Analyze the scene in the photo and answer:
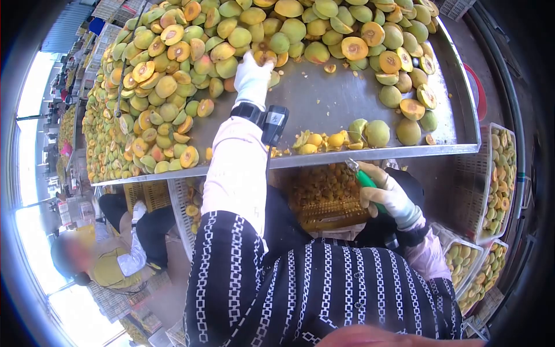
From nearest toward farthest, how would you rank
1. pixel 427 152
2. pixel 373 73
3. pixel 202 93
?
1. pixel 427 152
2. pixel 373 73
3. pixel 202 93

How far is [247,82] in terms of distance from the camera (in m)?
0.311

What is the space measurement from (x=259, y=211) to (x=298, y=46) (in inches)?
15.56

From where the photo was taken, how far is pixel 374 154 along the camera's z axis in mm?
308

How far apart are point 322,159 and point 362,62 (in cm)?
25.9

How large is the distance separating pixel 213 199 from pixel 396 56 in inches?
18.00

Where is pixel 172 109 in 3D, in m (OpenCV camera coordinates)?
(-0.298, -0.186, 0.425)

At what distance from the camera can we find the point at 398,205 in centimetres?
25.5

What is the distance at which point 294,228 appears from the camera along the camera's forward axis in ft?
1.513

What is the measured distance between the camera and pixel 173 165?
1.564 ft

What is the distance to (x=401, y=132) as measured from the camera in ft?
1.027

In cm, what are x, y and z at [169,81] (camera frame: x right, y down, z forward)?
(-27.9, -24.4, 35.9)

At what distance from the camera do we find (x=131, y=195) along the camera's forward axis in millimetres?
1011

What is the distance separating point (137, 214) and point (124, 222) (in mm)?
335

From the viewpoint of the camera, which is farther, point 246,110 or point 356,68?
point 356,68

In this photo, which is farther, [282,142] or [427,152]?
[282,142]

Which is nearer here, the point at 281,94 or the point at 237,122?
the point at 237,122

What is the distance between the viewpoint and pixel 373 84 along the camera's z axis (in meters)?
0.332

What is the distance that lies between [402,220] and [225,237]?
0.316 meters

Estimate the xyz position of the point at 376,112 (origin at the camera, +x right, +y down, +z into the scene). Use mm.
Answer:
(231, -142, 342)

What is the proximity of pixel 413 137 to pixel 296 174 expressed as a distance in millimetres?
537

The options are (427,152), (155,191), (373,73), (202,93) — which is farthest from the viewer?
(155,191)

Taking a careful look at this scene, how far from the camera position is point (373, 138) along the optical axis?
0.328 m
